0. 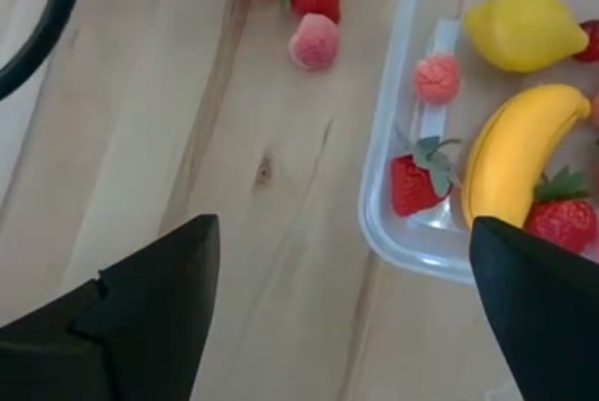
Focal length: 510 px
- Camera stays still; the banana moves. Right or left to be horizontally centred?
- left
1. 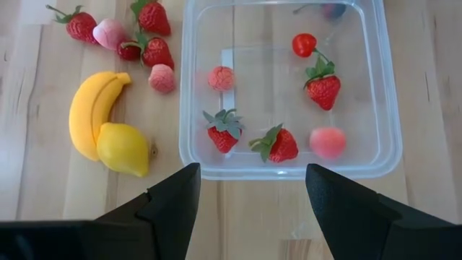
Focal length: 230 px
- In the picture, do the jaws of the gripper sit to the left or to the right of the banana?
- right
